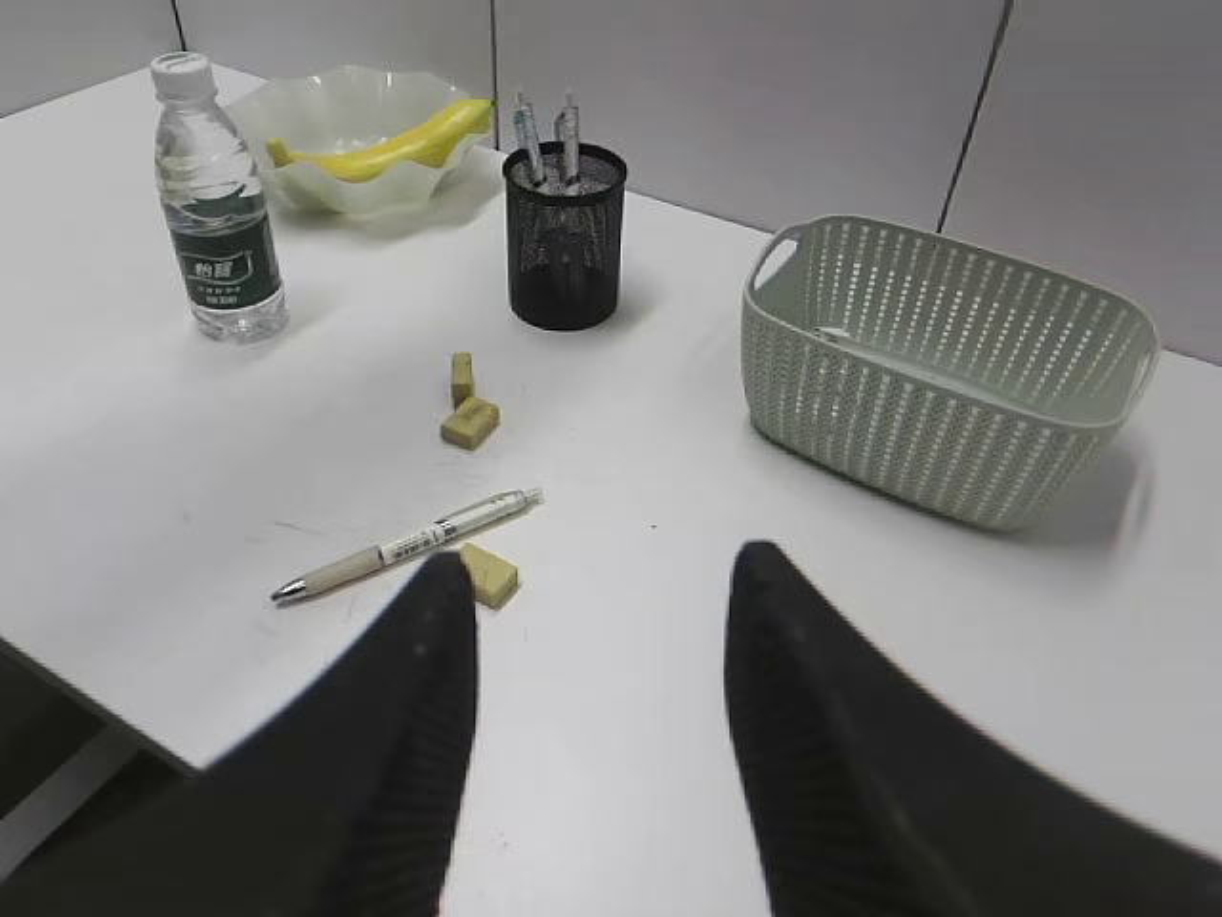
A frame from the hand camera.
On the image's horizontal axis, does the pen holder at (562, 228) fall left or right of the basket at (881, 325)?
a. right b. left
b. left
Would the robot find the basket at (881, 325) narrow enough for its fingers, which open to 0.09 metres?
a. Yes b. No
b. No
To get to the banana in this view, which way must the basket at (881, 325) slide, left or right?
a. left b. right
a. left
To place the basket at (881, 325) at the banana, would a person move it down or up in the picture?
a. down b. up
b. up
